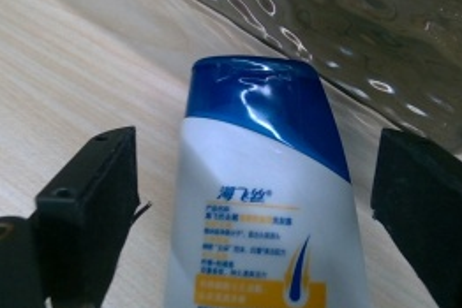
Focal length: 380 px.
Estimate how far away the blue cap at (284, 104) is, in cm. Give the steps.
Actual size ≈ 4.8 cm
Endpoints: (193, 68), (335, 125)
Size in the image = √((335 − 193)² + (125 − 68)²) = 153 px
Depth = focal length × actual size / size in the image = 380 × 4.8 / 153 = 11.9 cm
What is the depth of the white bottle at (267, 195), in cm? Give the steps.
Actual size ≈ 4.9 cm
Endpoints: (177, 195), (351, 195)
Size in the image = 351 − 177 = 174 px
Depth = focal length × actual size / size in the image = 380 × 4.9 / 174 = 10.7 cm
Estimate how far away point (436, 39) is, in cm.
9.4
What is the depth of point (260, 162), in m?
0.106
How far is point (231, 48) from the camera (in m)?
0.155
